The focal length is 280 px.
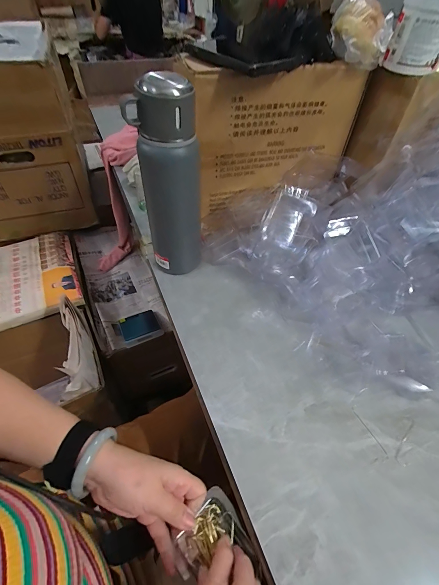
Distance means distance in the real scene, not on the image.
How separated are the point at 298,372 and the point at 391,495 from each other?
0.512 ft

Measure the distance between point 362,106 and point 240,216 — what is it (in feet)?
0.872

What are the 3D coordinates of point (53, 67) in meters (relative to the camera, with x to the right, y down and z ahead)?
(-0.427, -0.581, 0.731)

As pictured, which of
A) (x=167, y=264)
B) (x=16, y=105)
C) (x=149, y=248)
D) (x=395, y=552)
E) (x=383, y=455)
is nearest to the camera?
(x=395, y=552)

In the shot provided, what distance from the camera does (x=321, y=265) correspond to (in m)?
0.451

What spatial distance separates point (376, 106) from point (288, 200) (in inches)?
7.66

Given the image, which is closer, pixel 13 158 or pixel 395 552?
pixel 395 552

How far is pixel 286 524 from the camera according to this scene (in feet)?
0.929

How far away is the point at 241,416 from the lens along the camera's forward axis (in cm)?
35.0

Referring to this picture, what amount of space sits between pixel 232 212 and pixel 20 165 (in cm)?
69.9

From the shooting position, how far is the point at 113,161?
2.487 feet

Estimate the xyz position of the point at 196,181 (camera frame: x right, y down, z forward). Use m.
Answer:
(-0.033, -0.157, 0.400)

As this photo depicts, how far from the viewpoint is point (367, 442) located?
33.7cm

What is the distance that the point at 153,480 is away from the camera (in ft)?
0.943

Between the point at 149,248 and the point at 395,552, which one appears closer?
the point at 395,552

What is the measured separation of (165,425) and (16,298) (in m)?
0.617

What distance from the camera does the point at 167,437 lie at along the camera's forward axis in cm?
47.8

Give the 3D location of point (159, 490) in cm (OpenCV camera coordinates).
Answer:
(-6.0, 19.9, 28.6)

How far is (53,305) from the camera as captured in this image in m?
0.799

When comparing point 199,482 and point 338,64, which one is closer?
point 199,482

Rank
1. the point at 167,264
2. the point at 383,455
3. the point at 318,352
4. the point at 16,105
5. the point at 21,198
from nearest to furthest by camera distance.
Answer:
the point at 383,455 < the point at 318,352 < the point at 167,264 < the point at 16,105 < the point at 21,198

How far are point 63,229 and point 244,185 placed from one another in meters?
0.790

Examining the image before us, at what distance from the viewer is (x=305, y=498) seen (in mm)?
299
